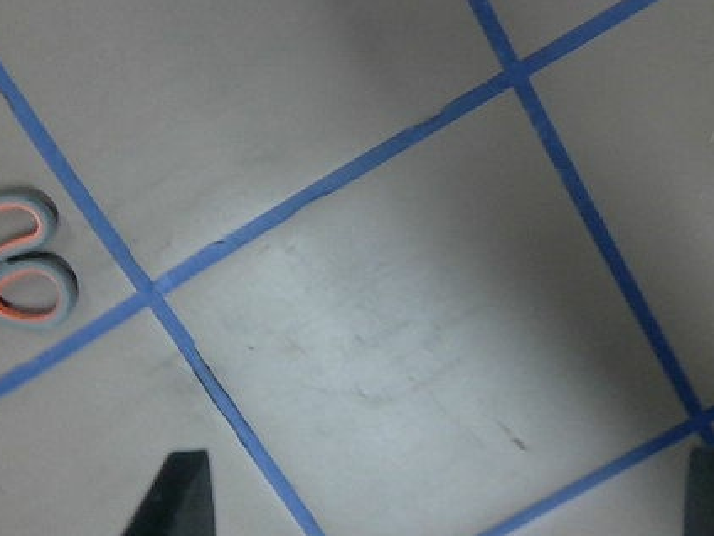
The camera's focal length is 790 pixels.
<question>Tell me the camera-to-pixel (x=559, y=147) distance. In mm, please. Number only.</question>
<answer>437</answer>
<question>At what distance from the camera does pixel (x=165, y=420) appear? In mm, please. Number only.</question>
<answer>475</answer>
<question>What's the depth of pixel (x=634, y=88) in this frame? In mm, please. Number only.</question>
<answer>429</answer>
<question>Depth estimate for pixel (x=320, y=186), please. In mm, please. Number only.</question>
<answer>441</answer>
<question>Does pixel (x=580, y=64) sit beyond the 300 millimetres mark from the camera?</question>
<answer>yes</answer>
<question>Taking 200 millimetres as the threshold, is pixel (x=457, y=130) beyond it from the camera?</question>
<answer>yes</answer>
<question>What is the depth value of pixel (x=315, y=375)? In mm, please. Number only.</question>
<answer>469</answer>
